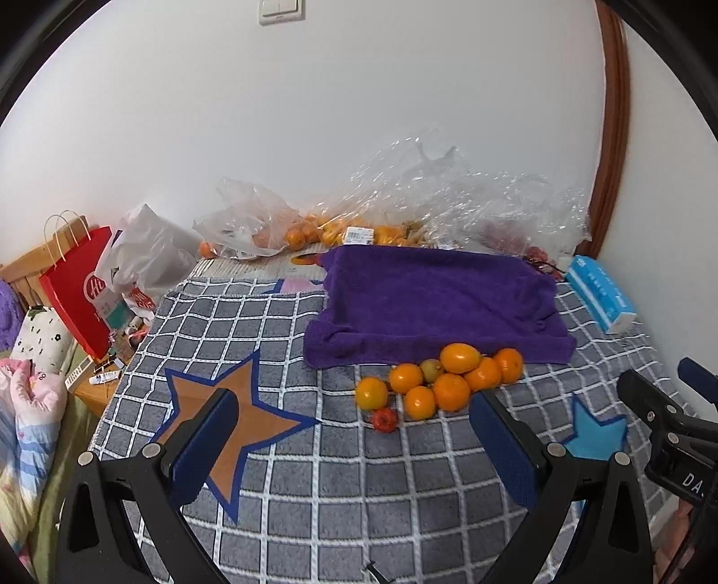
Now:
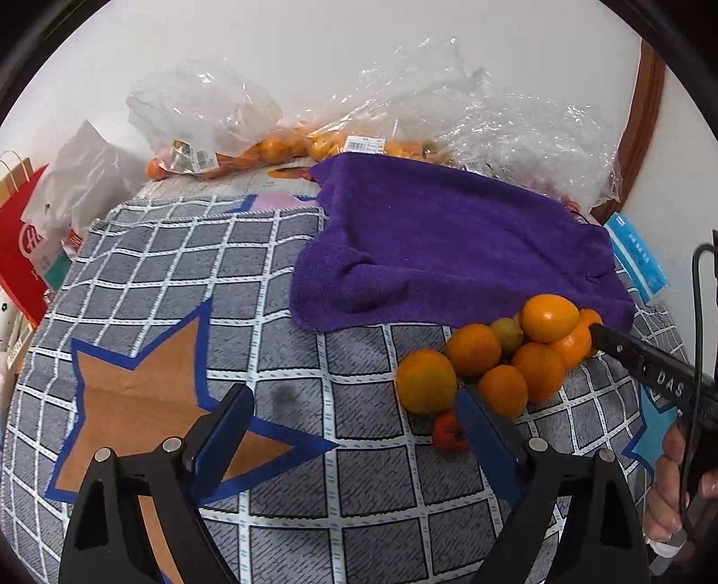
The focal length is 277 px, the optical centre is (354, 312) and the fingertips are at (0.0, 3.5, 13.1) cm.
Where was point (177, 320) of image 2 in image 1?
[239, 361]
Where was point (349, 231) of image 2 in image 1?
[337, 310]
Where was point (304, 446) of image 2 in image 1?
[305, 422]
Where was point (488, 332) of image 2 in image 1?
[414, 368]
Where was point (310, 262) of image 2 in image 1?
[312, 331]
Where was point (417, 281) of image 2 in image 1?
[370, 341]
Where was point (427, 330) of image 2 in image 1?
[381, 368]
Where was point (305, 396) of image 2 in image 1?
[308, 400]
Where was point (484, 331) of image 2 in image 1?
[410, 367]
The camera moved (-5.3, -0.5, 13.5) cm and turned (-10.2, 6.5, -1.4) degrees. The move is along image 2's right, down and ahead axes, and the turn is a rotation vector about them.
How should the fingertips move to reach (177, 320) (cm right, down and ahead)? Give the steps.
Same point in image 1: (239, 361)
Lens distortion: too large to triangulate
Depth by eye ≈ 15.8 cm
Right of the camera ≈ -11.9 cm
Down from the camera ≈ 0.5 cm
From the fingertips = (right, down, depth) - fingertips = (-11.9, 0.5, 15.8) - (0.0, 3.5, 13.1) = (-11.9, -3.0, 2.7) cm
Between the fingers? no
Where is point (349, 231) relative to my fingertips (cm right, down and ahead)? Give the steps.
Same point in image 1: (337, 310)
Lens distortion: small
Without the rotation = (337, 310) rotated by (10.2, -6.5, 1.4) degrees = (305, 259)
Shift in x = 305 - 349 = -44 px
Pixels from centre = 305 - 354 = -49 px
Depth = (focal length · move right - pixels from centre · move ahead) / shift = (277 · (-5.3) - (-49) · 13.5) / (-44) = (-1468.1 - (-661.5)) / (-44) = -806.6 / (-44) = 18.3 cm
Right of the camera = (x - centre x) · depth / focal length = (349 - 354) · 18.3 / 277 = -0.3 cm
Down from the camera = (y - centre y) · depth / focal length = (231 - 312) · 18.3 / 277 = -5.4 cm
From the fingertips = (right, down, depth) - fingertips = (-0.3, -5.4, 18.3) - (0.0, 3.5, 13.1) = (-0.3, -8.9, 5.2) cm
Between the fingers? no
